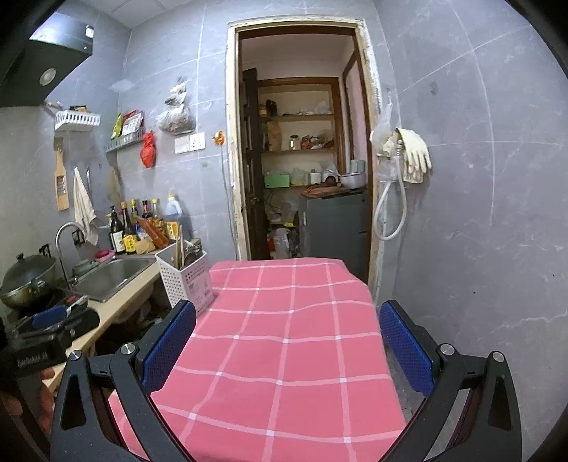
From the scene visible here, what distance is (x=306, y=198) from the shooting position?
1.45 metres

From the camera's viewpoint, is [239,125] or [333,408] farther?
[239,125]

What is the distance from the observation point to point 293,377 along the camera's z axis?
306 millimetres

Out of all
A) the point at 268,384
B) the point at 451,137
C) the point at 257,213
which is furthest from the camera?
the point at 257,213

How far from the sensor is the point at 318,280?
0.61 m

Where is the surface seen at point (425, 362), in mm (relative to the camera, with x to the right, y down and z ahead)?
(53, 46, 61)

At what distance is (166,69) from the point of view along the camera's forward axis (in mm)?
810

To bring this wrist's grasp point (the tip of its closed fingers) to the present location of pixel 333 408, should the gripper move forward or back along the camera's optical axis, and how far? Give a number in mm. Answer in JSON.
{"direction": "forward", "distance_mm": 110}

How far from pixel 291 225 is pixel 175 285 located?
1847 millimetres

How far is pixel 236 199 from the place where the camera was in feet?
3.44

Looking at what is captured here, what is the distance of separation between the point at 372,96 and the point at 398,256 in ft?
2.81

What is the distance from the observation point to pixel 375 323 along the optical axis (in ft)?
1.35

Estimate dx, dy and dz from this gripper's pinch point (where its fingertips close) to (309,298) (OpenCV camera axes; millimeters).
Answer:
(59, 112, 409)

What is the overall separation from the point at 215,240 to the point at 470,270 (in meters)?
1.13

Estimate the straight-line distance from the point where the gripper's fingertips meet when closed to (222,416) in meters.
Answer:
0.23

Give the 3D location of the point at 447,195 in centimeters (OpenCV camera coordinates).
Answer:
(57.4, -15.7, 60.5)

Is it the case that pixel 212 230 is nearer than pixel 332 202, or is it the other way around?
pixel 212 230

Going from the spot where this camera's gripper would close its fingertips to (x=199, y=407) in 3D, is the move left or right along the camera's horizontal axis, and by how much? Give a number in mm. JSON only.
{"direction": "left", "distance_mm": 123}

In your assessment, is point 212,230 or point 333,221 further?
point 333,221

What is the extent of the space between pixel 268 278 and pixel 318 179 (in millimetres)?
1735

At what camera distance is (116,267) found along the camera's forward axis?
853 mm

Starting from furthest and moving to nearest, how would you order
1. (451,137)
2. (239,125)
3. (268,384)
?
1. (239,125)
2. (451,137)
3. (268,384)

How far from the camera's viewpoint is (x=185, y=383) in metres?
0.27

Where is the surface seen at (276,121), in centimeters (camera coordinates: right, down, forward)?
(-9.3, -127.8, 212.6)

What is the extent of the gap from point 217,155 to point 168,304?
2.783ft

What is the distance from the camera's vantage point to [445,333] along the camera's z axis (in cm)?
59.7

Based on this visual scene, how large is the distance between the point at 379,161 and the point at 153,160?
116.1cm
